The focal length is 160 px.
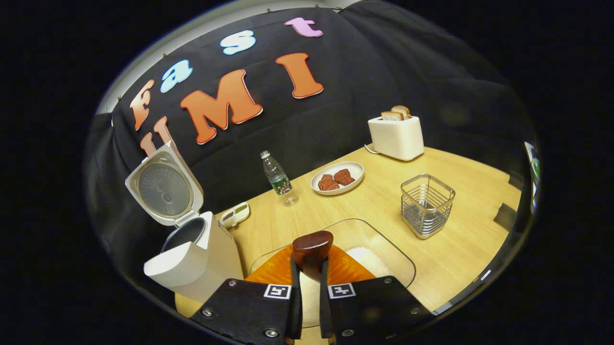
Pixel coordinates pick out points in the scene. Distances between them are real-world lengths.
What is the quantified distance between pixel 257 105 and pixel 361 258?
72.7 centimetres

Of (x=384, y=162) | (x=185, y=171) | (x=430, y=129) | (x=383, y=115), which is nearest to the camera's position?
(x=185, y=171)

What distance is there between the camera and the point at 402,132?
1.307ft

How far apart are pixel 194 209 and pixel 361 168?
58.4 centimetres

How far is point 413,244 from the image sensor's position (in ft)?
0.686

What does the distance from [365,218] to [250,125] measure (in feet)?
2.053

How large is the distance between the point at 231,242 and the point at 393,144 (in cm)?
61.9

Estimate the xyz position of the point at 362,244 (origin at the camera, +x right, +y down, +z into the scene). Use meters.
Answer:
(0.113, 0.158, 0.269)

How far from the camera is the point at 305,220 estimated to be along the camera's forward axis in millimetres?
427

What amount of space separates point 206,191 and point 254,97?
0.608 m

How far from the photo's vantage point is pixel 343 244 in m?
0.289

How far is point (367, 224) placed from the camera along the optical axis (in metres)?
0.316

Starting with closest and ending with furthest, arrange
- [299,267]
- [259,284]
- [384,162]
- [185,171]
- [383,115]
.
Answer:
[259,284]
[299,267]
[185,171]
[383,115]
[384,162]

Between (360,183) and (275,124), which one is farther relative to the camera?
(275,124)

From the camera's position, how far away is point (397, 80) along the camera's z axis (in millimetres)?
599

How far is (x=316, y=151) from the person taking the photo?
2.474 ft

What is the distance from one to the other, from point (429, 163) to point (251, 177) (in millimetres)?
771

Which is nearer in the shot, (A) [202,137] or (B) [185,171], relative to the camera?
(B) [185,171]

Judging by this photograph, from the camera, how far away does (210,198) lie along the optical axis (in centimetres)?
71.5

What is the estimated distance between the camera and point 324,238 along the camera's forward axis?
0.094m

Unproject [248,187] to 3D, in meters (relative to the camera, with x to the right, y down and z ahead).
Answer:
(-0.303, 0.061, 0.743)

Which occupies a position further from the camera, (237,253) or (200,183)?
(200,183)

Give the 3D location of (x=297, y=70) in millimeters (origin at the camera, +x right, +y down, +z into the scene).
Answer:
(-47, -577, 561)
